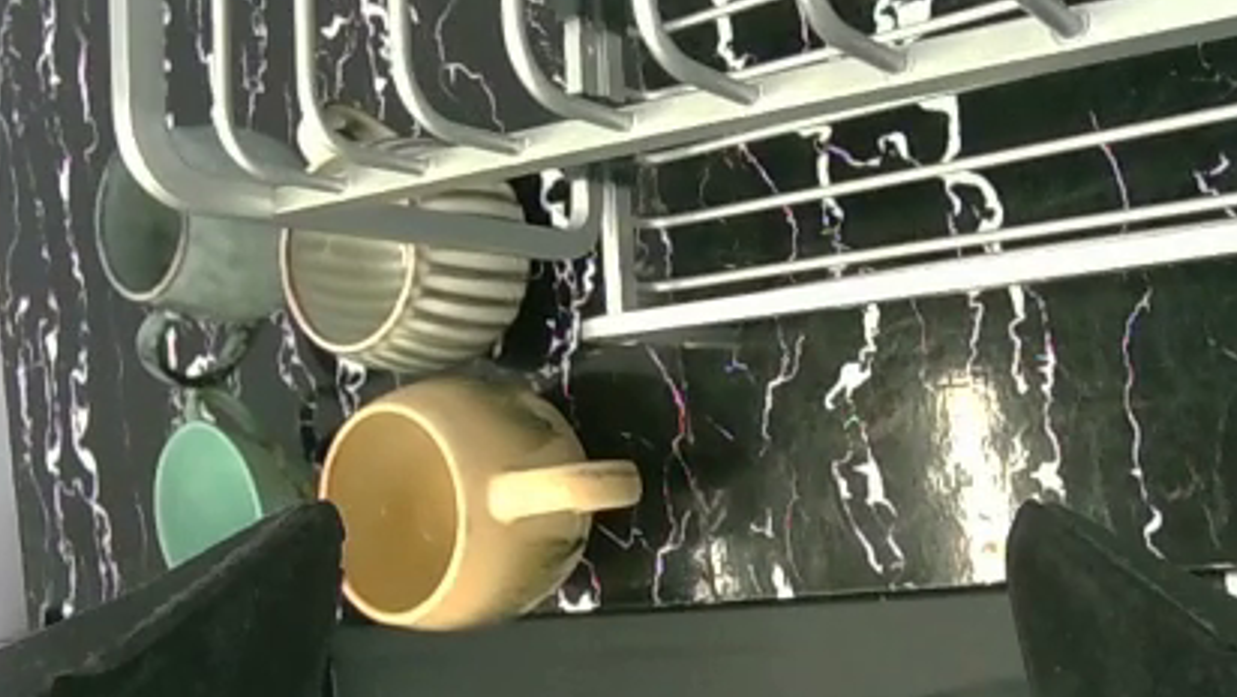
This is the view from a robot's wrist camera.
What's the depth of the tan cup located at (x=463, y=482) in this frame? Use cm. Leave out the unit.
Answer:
43.1
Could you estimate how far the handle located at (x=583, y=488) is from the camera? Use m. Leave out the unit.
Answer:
0.423
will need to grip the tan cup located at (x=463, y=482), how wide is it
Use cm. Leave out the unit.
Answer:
10.3
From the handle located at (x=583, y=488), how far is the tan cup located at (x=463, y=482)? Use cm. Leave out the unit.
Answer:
4.5
